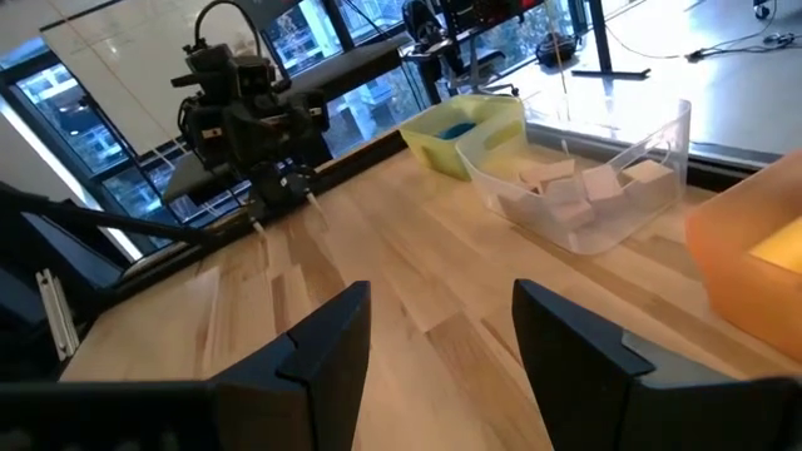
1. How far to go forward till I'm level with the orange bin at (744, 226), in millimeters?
Approximately 153 mm
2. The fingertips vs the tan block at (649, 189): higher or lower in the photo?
Lower
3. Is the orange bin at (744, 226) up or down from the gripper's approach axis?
Down
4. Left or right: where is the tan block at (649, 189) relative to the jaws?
Right
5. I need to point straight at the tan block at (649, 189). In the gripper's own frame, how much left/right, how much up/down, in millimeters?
Right: 193 mm and down: 35 mm
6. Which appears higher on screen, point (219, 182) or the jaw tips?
Point (219, 182)
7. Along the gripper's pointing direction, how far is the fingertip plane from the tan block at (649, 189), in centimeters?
Approximately 23.4 cm
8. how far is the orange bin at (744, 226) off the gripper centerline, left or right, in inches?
Right: 8.3 in
